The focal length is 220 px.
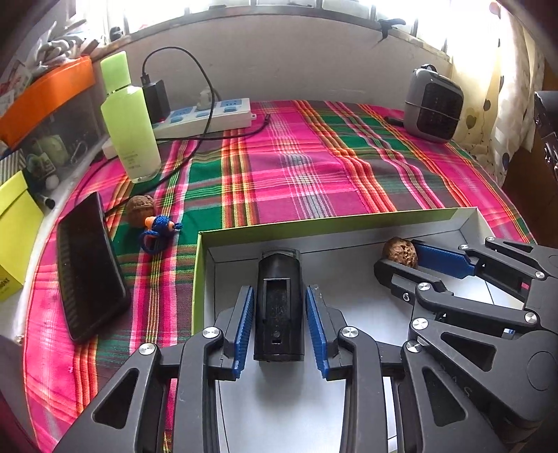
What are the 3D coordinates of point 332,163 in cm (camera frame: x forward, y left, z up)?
(21.4, -5.8, 7.8)

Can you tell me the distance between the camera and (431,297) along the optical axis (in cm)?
7.9

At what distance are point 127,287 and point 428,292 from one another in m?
0.19

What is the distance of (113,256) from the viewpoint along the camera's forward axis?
139 millimetres

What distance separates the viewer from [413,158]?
0.803ft

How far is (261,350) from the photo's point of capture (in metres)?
0.10

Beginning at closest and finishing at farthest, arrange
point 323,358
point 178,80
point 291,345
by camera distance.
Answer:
point 323,358, point 291,345, point 178,80

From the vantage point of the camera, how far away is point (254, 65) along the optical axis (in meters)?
0.35

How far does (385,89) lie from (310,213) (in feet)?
1.64

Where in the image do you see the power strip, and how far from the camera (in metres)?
(228, 120), 0.264 metres

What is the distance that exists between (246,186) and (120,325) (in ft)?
0.53

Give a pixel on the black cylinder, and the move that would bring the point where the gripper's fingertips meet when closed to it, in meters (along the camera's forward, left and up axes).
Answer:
(279, 303), offset (-0.024, 0.000, 0.001)

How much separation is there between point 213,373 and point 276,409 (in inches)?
2.28

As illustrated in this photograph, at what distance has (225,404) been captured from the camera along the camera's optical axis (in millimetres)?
91

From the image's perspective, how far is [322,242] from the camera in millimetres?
144

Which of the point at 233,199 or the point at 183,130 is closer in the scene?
the point at 233,199

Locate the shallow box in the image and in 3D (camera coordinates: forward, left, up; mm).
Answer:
[334,223], at (131, -35, 9)

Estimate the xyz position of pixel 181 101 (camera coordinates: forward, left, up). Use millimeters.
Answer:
(370, 214, 298)

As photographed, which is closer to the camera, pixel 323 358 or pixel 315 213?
pixel 323 358

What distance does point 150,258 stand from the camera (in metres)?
0.15
